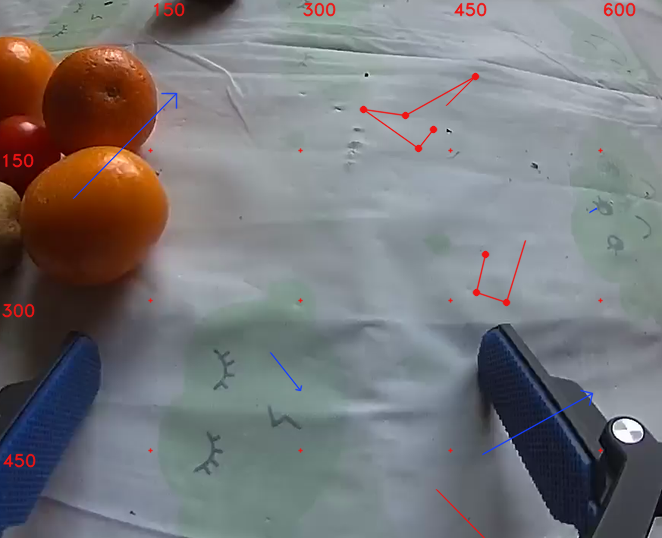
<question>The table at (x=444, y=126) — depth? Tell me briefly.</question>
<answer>0.156 meters, roughly.</answer>
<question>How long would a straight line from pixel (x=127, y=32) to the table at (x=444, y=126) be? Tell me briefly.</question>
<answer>Around 0.146 meters.</answer>
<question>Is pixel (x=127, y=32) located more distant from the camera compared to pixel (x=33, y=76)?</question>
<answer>Yes</answer>
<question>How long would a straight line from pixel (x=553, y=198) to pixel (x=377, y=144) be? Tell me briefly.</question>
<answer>Around 0.063 meters, point to point.</answer>
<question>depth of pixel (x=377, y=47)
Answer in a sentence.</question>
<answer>Its depth is about 0.176 meters.</answer>
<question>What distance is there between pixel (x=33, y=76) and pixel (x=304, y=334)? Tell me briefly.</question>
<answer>0.126 meters</answer>
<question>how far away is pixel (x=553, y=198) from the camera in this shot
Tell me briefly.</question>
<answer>Roughly 0.144 meters.</answer>
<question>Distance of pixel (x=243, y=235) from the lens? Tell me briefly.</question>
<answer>Roughly 0.131 meters from the viewpoint.</answer>
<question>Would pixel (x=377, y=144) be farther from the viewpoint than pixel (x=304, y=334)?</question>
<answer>Yes</answer>
